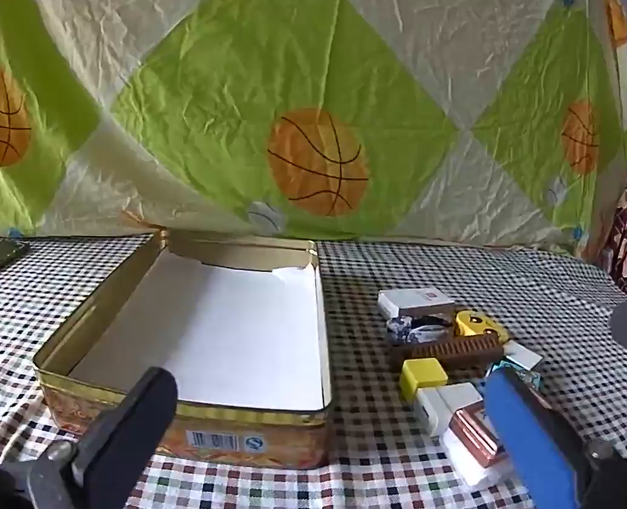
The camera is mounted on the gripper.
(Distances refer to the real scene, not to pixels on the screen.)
(1) How far from point <393, 500> is point <481, 120>? Roughly is fine. Don't use digits.
Solution: twenty-two inches
(2) Roughly how far is point <160, 128> from point <623, 324> in the actual scene? Roughly is fine. Don't use digits.
Solution: twenty-one inches
(3) Need the closer of point <623, 324> and point <158, 455> to the camera.
Solution: point <623, 324>
(4) How far from the camera would you say point <481, 120> is? Roughly is fine. Don't use digits.
Solution: twenty-one inches
(5) Check if point <393, 500> is closer to camera than point <160, 128>.
Solution: yes
(6) Depth estimate for point <444, 286>, please. Roughly is fine. Don't use digits.
Solution: nineteen inches
(7) I'd like the distance from the camera to point <365, 341>. Roughly is fine. Don't use digits.
Solution: thirteen inches
(8) Please estimate how far point <444, 286> lies from point <365, 341>. Roughly is fine. Don't use digits.
Solution: eight inches
